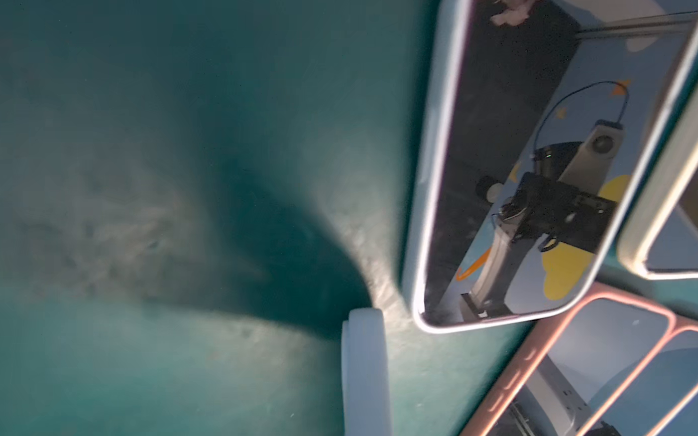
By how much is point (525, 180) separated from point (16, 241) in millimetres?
129

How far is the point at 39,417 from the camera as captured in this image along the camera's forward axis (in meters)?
0.102

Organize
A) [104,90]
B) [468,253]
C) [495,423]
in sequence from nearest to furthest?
[104,90] < [468,253] < [495,423]

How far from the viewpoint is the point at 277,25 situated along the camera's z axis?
0.254 feet

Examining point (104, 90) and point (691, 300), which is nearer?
point (104, 90)

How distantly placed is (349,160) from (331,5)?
0.103 ft

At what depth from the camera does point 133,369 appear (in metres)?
0.102

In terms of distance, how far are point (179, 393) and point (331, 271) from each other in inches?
2.49

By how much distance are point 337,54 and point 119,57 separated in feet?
0.142

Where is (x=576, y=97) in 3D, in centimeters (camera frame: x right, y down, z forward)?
(6.2, -3.0, 9.1)

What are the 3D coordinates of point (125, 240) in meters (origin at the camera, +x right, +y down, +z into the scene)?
(-0.055, 0.006, 0.088)

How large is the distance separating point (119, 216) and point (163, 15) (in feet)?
0.140

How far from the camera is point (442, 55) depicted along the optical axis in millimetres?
81

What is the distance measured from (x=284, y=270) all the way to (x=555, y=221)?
0.282ft

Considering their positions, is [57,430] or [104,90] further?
[57,430]

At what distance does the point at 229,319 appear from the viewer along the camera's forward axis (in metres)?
0.102

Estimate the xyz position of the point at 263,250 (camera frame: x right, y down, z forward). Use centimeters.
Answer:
(-2.4, 0.9, 9.6)

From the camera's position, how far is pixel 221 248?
0.093 metres

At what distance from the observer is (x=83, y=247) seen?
86 mm

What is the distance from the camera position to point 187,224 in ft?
0.293

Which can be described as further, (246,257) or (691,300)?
(691,300)

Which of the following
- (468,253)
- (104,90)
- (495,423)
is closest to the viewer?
(104,90)

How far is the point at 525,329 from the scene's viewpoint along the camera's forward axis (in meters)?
0.134
